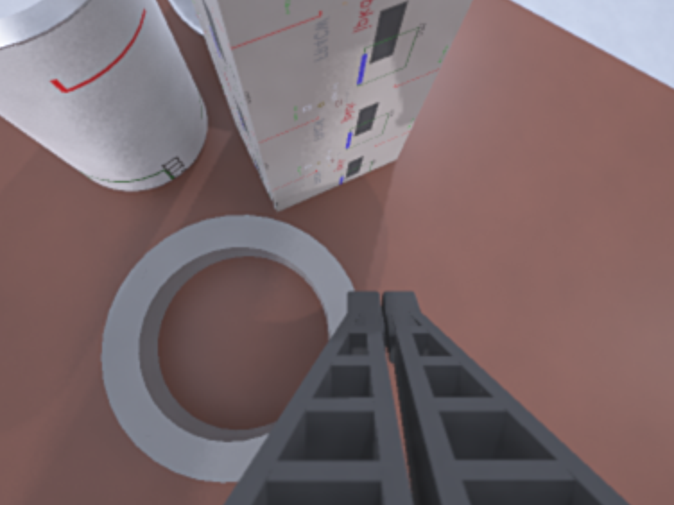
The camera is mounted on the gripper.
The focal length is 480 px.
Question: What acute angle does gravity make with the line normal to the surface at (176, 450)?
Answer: about 0°

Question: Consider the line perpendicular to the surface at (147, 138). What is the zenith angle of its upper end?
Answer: about 90°

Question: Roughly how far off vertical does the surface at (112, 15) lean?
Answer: about 0°

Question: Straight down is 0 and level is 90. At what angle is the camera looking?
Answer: about 10°

